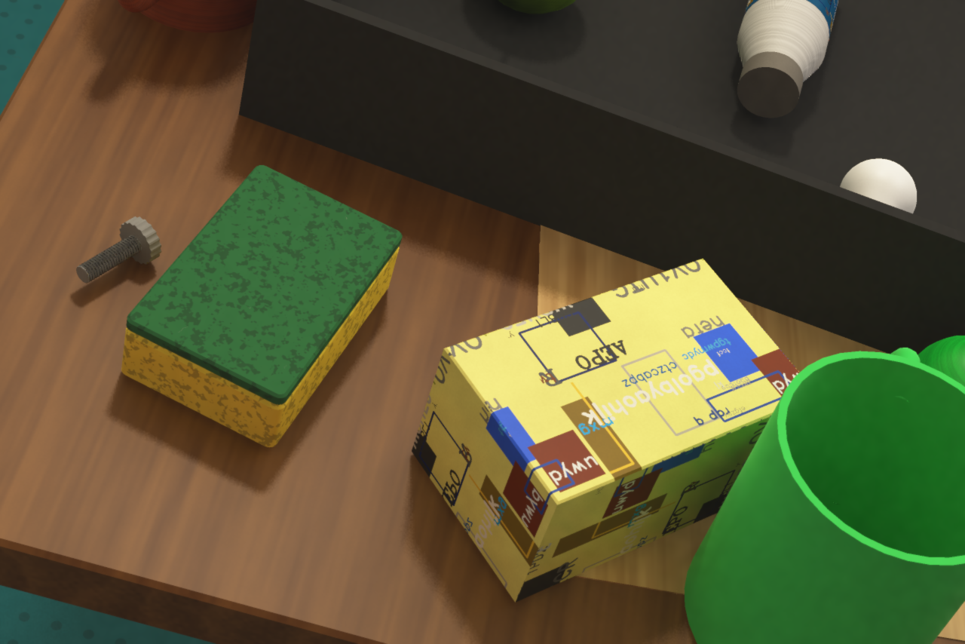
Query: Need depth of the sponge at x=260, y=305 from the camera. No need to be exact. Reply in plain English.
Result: Along the camera's viewing axis, the sponge at x=260, y=305 is 27 in out.
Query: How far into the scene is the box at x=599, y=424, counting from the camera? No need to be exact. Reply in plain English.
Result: Along the camera's viewing axis, the box at x=599, y=424 is 25 in out.
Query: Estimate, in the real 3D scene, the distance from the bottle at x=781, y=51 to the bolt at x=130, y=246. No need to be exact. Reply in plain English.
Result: The 3D distance between the bottle at x=781, y=51 and the bolt at x=130, y=246 comes to 13 in.
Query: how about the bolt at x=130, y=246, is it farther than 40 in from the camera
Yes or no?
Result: No
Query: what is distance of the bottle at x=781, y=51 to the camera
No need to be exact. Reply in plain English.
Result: The bottle at x=781, y=51 is at a depth of 34 in.
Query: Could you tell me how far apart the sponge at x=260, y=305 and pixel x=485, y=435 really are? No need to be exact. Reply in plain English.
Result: From the sponge at x=260, y=305 to pixel x=485, y=435 it is 4 in.
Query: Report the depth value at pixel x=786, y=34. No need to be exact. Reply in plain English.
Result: Looking through the camera, pixel x=786, y=34 is about 34 in away.
